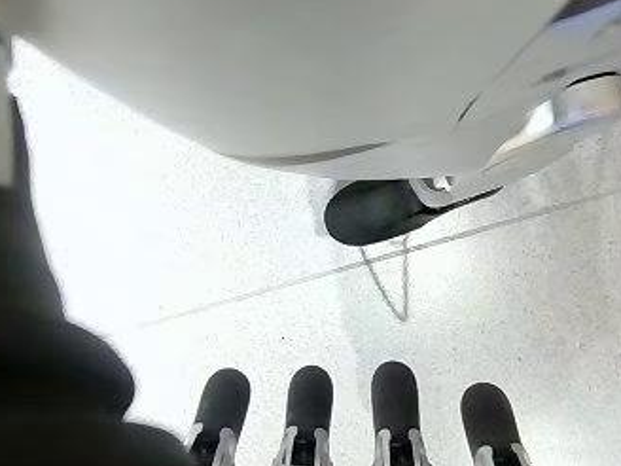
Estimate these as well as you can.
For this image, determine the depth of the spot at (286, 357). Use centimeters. approx. 61.5 centimeters
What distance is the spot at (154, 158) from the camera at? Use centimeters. approx. 62.1 centimeters
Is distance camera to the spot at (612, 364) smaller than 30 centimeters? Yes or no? no
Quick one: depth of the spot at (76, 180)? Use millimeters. approx. 632 millimeters
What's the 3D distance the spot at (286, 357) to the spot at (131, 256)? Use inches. approx. 7.6 inches
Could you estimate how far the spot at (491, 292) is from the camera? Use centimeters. approx. 58.6 centimeters
